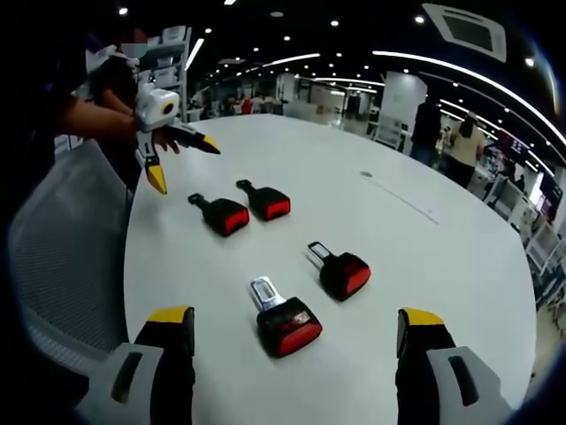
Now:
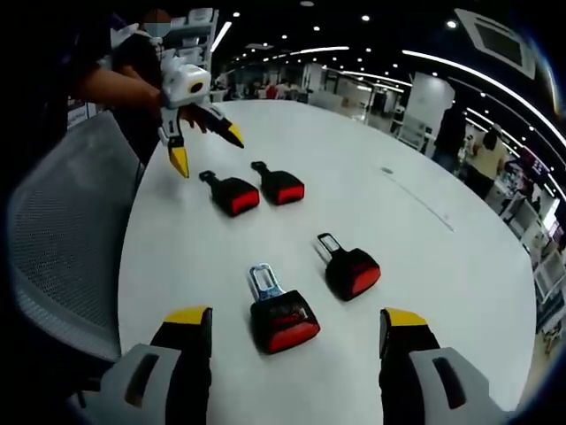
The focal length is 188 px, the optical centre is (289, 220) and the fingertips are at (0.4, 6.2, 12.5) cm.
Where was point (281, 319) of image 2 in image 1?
[285, 325]
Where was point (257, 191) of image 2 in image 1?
[246, 209]
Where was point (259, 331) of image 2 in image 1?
[267, 338]
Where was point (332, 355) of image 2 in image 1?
[336, 353]
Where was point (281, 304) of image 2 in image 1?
[284, 311]
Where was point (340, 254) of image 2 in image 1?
[330, 260]
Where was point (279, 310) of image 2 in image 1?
[283, 316]
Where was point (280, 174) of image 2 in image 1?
[266, 191]
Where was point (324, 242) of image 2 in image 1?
[314, 250]
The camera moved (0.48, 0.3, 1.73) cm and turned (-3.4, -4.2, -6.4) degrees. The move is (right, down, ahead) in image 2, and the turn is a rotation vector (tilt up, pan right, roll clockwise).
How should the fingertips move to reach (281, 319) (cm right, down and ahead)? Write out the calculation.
In image 1: (285, 325)
Lens distortion: too large to triangulate
Estimated depth ≈ 13.5 cm
Right of the camera ≈ -0.7 cm
Down from the camera ≈ 7.9 cm
Offset = (right, down, depth) - fingertips = (-0.7, 7.9, 13.5) - (0.4, 6.2, 12.5) = (-1.1, 1.7, 1.0) cm
Between the fingers? maybe
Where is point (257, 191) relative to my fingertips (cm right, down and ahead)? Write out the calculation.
In image 1: (246, 209)
Lens distortion: small
With the camera's turn undone = (246, 209) rotated by (3.4, 4.2, 6.4) degrees = (262, 194)
Disparity in x = 262 - 257 = 5 px, too small to triangulate
Estimated depth ≈ 27.0 cm
Right of the camera = (x - centre x) * depth / focal length = (257 - 289) * 27.0 / 188 = -4.6 cm
Down from the camera = (y - centre y) * depth / focal length = (191 - 220) * 27.0 / 188 = -4.2 cm
Offset = (right, down, depth) - fingertips = (-4.6, -4.2, 27.0) - (0.4, 6.2, 12.5) = (-5.0, -10.4, 14.5) cm
Between the fingers? no
